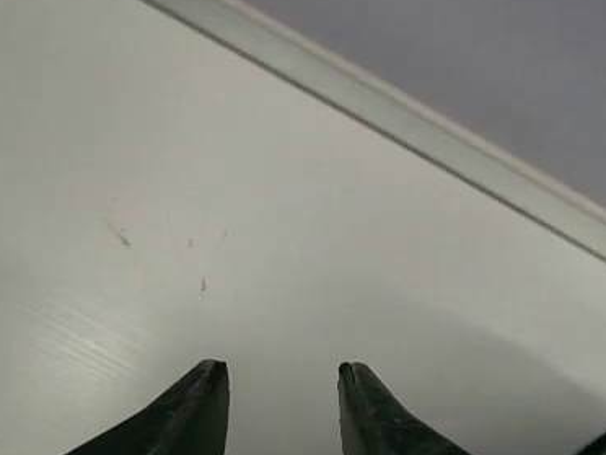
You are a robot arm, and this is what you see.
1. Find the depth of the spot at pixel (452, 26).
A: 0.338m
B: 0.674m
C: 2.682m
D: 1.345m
A
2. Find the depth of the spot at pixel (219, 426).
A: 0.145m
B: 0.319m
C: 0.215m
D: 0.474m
A
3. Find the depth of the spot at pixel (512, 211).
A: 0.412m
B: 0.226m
A
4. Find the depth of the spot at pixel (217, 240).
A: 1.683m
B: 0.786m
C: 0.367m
C
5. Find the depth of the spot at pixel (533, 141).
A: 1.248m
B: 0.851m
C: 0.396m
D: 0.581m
C
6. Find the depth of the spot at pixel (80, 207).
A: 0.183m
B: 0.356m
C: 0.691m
B
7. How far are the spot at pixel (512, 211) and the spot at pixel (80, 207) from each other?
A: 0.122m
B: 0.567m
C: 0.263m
C
